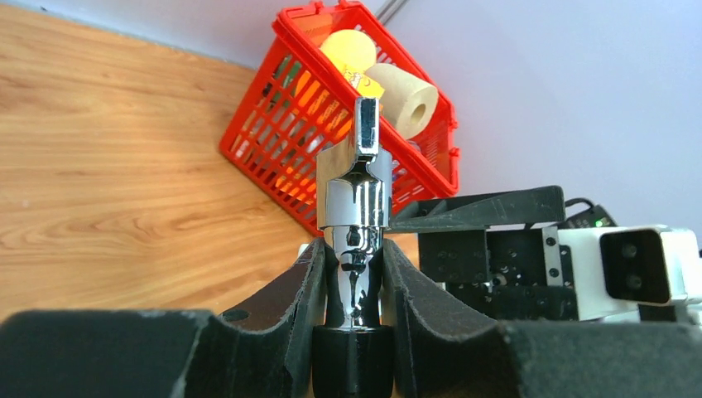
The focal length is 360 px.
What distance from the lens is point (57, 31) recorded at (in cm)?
47.4

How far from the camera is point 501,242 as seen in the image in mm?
249

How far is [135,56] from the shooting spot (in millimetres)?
550

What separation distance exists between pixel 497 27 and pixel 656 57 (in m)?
0.298

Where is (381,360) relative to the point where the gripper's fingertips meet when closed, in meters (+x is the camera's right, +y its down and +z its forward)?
(0.009, 0.031, -0.041)

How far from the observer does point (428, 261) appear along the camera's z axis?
0.257 meters

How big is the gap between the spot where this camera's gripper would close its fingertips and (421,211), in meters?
0.123

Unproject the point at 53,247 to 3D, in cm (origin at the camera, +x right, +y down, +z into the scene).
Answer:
(-28.5, 4.2, 33.1)

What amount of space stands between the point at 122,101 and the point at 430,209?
45.9 centimetres

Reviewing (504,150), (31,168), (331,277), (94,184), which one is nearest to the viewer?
(331,277)

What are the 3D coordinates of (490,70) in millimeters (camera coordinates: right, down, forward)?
(297, -296, 795)

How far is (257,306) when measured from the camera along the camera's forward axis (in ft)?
0.263

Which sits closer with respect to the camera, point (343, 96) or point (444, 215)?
point (444, 215)

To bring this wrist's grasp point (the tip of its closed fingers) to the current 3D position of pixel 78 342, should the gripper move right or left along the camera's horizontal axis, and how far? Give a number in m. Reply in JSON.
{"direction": "left", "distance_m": 0.024}

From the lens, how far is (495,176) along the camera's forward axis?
81.1 centimetres

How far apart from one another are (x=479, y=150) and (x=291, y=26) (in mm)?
555

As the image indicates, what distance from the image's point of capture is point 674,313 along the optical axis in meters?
0.190

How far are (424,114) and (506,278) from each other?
0.448 meters

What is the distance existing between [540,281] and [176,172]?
0.450 metres

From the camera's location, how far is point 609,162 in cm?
69.8

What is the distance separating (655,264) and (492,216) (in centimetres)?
8.6

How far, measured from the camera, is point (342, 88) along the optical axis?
0.423 meters

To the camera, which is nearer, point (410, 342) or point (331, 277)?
point (410, 342)

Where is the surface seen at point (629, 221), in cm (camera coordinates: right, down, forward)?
(53.2, 3.8, 69.1)

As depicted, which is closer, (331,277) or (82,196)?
(331,277)

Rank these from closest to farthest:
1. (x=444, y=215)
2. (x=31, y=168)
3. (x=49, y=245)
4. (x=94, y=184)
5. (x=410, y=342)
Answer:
(x=410, y=342)
(x=444, y=215)
(x=49, y=245)
(x=31, y=168)
(x=94, y=184)

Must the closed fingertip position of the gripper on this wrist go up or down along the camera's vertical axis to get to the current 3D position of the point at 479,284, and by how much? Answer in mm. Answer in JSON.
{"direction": "down", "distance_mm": 38}
